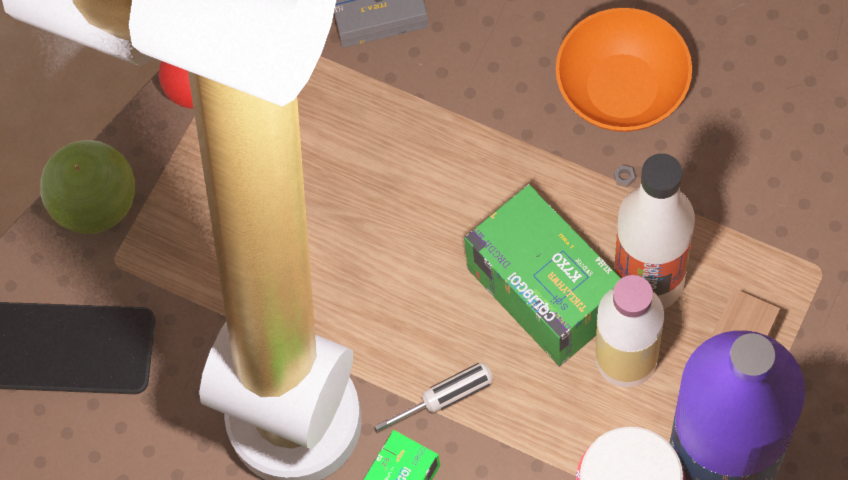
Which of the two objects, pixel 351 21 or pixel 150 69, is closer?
pixel 351 21

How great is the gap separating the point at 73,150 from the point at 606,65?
47.0 cm

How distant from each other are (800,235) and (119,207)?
1.903 ft

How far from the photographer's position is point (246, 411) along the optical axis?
1579 mm

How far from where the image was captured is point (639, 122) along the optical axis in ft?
5.869

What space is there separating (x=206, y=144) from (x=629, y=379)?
54.4 centimetres

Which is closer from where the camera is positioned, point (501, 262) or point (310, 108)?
point (501, 262)

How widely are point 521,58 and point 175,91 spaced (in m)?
0.307

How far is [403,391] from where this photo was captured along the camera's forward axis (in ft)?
5.666

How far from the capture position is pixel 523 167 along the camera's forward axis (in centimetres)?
179.4

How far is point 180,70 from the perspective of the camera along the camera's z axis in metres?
1.787

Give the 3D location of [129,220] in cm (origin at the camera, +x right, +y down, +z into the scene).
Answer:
(-25.7, -1.7, 179.9)

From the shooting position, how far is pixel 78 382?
173.9 cm

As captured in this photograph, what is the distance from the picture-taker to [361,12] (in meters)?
1.828

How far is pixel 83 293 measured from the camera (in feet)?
5.829

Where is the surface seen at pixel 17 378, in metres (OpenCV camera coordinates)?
(-0.344, 0.117, 1.743)

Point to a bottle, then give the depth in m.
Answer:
(629,332), 1.603 m

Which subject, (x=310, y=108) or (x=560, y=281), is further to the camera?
(x=310, y=108)
